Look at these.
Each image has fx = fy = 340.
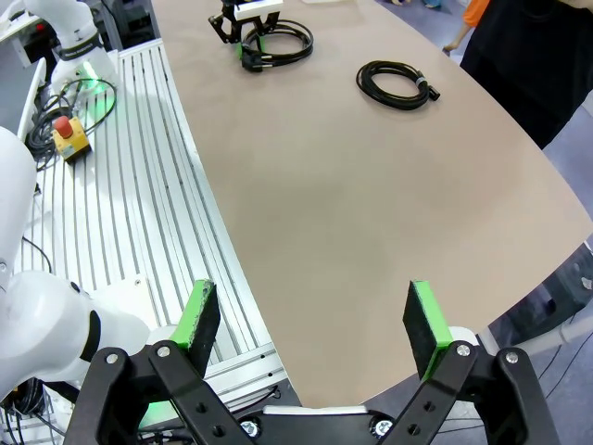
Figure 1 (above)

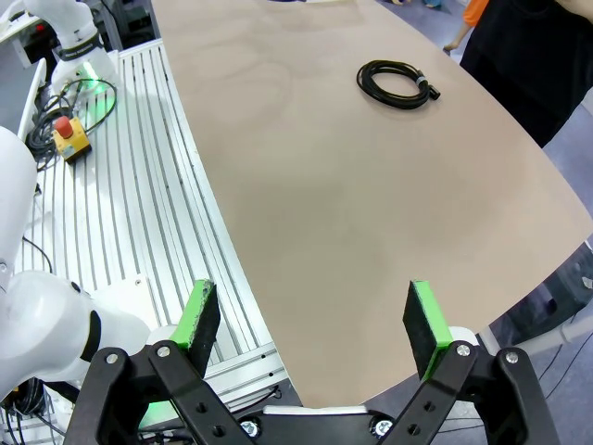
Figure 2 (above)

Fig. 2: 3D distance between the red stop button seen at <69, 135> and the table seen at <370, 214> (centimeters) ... 66
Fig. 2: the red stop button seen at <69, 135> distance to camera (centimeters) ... 61
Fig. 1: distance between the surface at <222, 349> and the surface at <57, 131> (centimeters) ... 58
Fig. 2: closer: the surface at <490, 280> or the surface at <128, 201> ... surface at <490, 280>
